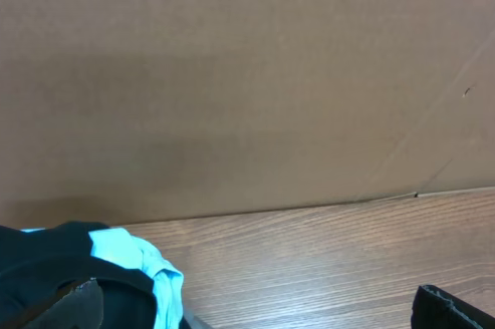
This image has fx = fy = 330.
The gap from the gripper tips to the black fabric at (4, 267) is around 255 mm.
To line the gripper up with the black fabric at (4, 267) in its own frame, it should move 199 mm to the left and 99 mm down.
